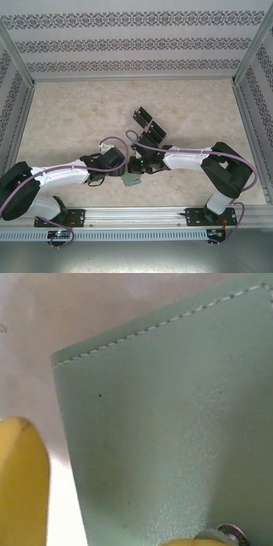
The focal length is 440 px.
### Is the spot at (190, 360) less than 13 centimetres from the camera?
Yes

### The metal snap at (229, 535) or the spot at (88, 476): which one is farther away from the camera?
The spot at (88, 476)

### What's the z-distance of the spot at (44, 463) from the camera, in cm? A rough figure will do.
Approximately 10 centimetres

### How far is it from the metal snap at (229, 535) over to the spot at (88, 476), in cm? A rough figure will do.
Approximately 4 centimetres

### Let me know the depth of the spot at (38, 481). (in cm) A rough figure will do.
Approximately 9 centimetres

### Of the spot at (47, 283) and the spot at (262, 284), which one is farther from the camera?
The spot at (47, 283)

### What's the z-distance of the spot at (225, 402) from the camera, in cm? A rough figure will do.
Approximately 9 centimetres

